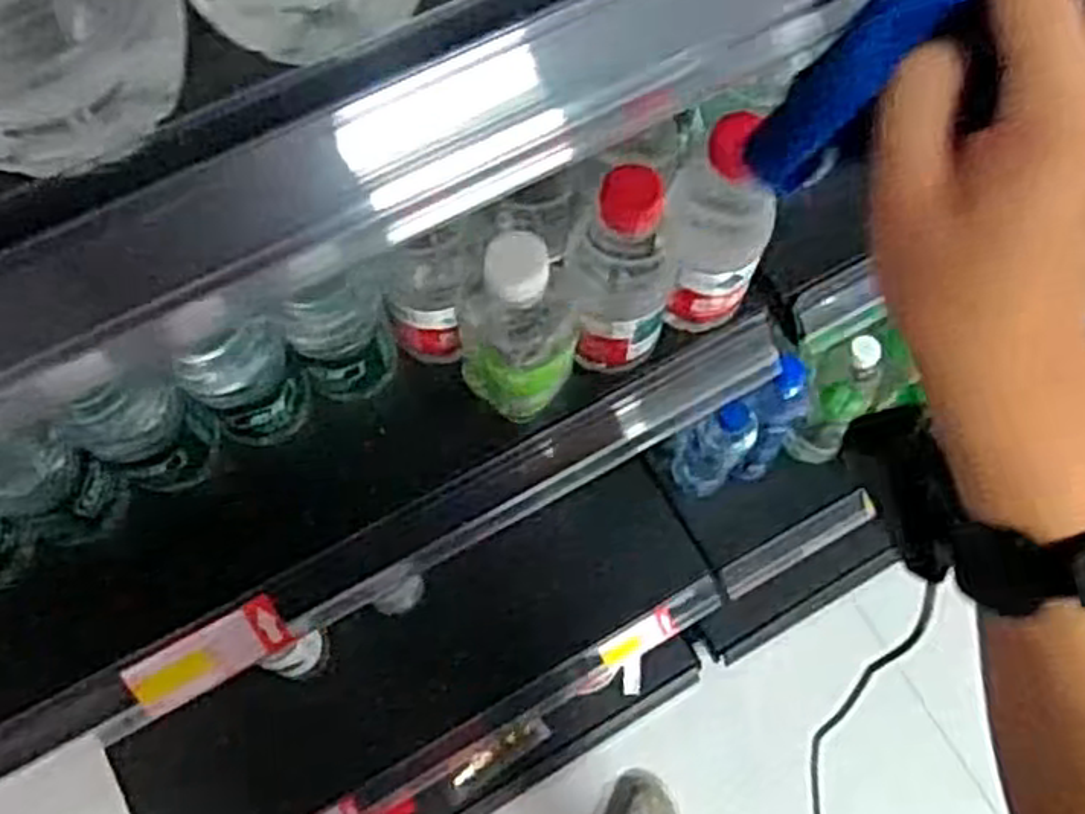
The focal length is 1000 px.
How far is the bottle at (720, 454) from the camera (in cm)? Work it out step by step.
Edges: (672, 478), (758, 420)
Actual span: about 11.3 cm
Apparent span = sqrt((758 - 672)^2 + (478 - 420)^2) = 104 px
Depth = focal length * actual span / apparent span = 1000 * 11.3 / 104 = 108.7 cm
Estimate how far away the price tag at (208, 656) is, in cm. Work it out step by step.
Edges: (133, 699), (282, 617)
Actual span: about 10.2 cm
Apparent span = sqrt((282 - 133)^2 + (699 - 617)^2) = 170 px
Depth = focal length * actual span / apparent span = 1000 * 10.2 / 170 = 60.0 cm
